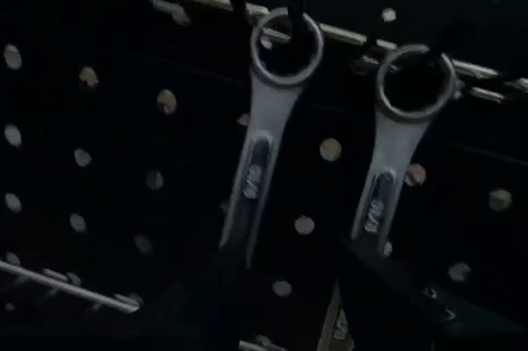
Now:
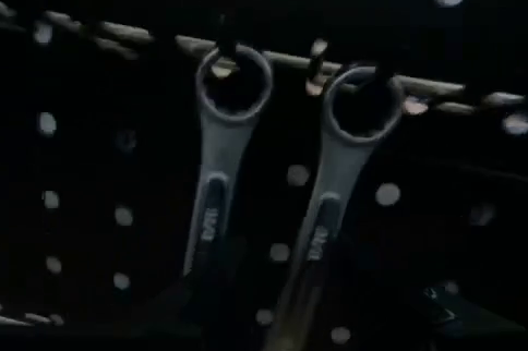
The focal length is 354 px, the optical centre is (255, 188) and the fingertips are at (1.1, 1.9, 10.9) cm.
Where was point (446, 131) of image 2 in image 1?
[476, 116]
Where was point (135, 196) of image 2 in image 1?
[168, 162]
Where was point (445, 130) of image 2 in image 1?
[475, 115]
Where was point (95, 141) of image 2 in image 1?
[135, 101]
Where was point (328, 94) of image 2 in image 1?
[381, 70]
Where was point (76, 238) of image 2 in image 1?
[104, 198]
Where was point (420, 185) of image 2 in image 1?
[446, 168]
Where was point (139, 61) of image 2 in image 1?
[190, 25]
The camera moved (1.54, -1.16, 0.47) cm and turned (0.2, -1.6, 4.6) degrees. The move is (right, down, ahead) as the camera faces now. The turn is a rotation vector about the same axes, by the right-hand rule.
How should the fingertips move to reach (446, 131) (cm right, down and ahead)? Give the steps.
In image 1: (476, 116)
Lens distortion: small
Corrected for the turn = (476, 116) rotated by (-0.2, 1.6, -4.6) degrees = (483, 98)
Disparity in x = 483 - 446 = 37 px
Pixels from centre = 483 - 255 = 228 px
Depth = (focal length * move right - pixels from centre * move ahead) / disparity = (354 * 1.54 - 228 * 0.47) / 37 = (545.16 - 107.16) / 37 = 438 / 37 = 11.8 cm
Right of the camera = (x - centre x) * depth / focal length = (446 - 255) * 11.8 / 354 = 6.4 cm
Down from the camera = (y - centre y) * depth / focal length = (131 - 188) * 11.8 / 354 = -1.9 cm
Offset = (right, down, depth) - fingertips = (6.4, -1.9, 11.8) - (1.1, 1.9, 10.9) = (5.3, -3.8, 0.9) cm
Would closing now pinch that exact spot? no
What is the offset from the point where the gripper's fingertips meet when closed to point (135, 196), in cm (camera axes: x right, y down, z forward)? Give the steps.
In image 1: (168, 162)
Lens distortion: small
Corrected for the turn = (168, 162) rotated by (-0.2, 1.6, -4.6) degrees = (177, 170)
Disparity in x = 177 - 135 = 42 px
Pixels from centre = 177 - 255 = -78 px
Depth = (focal length * move right - pixels from centre * move ahead) / disparity = (354 * 1.54 - (-78) * 0.47) / 42 = (545.16 - (-36.66)) / 42 = 581.82 / 42 = 13.9 cm
Right of the camera = (x - centre x) * depth / focal length = (135 - 255) * 13.9 / 354 = -4.7 cm
Down from the camera = (y - centre y) * depth / focal length = (196 - 188) * 13.9 / 354 = 0.3 cm
Offset = (right, down, depth) - fingertips = (-4.7, 0.3, 13.9) - (1.1, 1.9, 10.9) = (-5.8, -1.6, 3.0) cm
Would closing now pinch that exact spot? no
